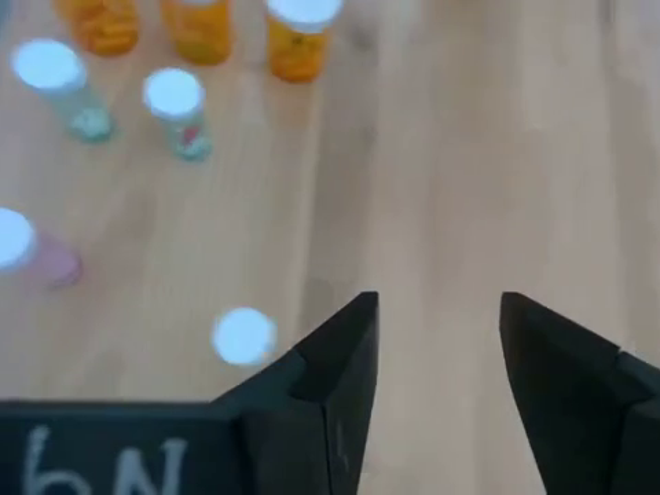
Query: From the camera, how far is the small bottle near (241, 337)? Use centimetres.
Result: About 20.6 centimetres from the camera.
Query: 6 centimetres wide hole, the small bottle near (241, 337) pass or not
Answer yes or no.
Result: yes
